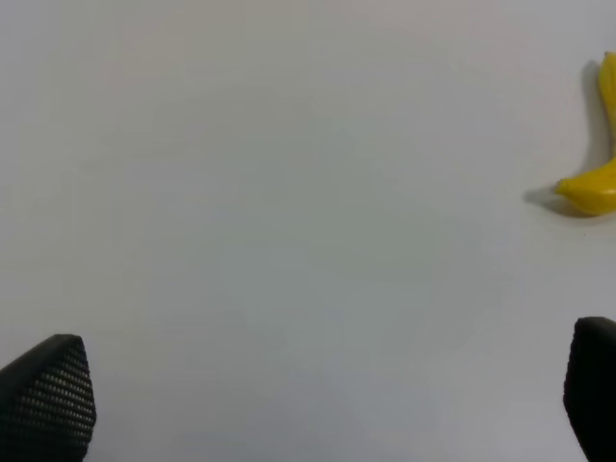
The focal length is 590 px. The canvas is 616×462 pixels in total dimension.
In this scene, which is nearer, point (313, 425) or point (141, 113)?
point (313, 425)

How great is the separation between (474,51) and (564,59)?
0.08 meters

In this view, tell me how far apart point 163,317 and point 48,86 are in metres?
0.23

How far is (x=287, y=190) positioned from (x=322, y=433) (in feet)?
0.58

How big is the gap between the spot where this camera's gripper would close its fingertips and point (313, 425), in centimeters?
24.6

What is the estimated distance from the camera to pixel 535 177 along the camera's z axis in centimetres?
45.9

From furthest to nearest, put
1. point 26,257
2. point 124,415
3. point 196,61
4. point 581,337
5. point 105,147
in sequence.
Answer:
point 196,61, point 105,147, point 26,257, point 124,415, point 581,337

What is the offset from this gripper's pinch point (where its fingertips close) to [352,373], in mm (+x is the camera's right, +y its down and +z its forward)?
(22, 61, 248)

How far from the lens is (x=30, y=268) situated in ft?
1.29

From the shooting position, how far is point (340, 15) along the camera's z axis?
1.804 feet

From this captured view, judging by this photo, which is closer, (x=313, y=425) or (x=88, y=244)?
(x=313, y=425)

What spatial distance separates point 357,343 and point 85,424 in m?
0.27

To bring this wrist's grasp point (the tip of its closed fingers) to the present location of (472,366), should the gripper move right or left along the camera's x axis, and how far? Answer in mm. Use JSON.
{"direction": "right", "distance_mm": 99}

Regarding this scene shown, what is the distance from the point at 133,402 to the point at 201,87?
0.26 m

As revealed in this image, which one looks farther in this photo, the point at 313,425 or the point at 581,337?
the point at 313,425

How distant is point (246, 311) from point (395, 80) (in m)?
0.25

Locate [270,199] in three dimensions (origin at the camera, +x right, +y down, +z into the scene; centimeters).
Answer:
(-3.0, -2.4, 43.5)

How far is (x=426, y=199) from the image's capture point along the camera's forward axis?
442 mm

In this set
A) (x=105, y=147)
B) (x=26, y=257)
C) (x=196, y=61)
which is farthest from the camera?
(x=196, y=61)

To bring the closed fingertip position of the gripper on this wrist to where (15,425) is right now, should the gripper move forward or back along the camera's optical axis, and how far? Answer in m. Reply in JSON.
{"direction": "back", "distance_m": 0.027}

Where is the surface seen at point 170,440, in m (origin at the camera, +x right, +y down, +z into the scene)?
(-0.081, 0.120, 0.341)

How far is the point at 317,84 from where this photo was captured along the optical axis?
0.50 m

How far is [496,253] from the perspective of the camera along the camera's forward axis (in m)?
0.42

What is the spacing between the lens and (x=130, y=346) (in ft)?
1.21

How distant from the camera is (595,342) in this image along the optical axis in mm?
108

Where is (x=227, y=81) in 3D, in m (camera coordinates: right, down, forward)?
(-0.070, -0.127, 0.497)

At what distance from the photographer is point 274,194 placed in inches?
17.22
